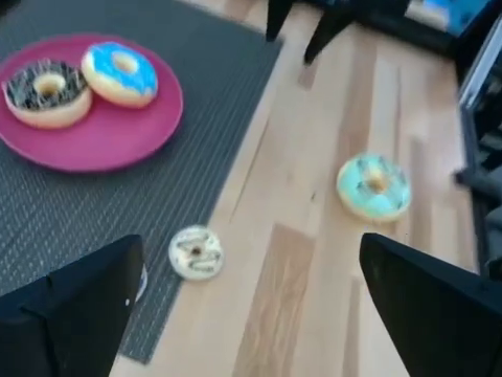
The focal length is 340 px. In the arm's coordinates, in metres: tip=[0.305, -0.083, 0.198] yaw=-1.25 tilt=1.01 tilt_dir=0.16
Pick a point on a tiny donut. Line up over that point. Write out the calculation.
Tiny donut: at (373, 184)
Spot straight below the gripper: (175, 362)
Offset right in the image ~ 0.195 m
Offset up in the image ~ 0.175 m
Image right, in the arm's axes = (cos(yaw), sin(yaw)) = (cos(-1.25), sin(-1.25)) = (0.315, -0.949)
Image up, in the arm's axes = (-sin(yaw), cos(yaw)) = (0.949, 0.315)
Move = offset right * image right + offset up * image up = 0.195 * (0.315, -0.949) + 0.175 * (0.949, 0.315) = (0.227, -0.130) m
Goal = tip + move = (0.305, -0.083) + (0.227, -0.130) = (0.532, -0.213) m
Length of the move = sqrt(0.227**2 + (-0.130)**2) = 0.262 m
Lined up already (within 0.02 m)? 0.262 >= 0.02, so no
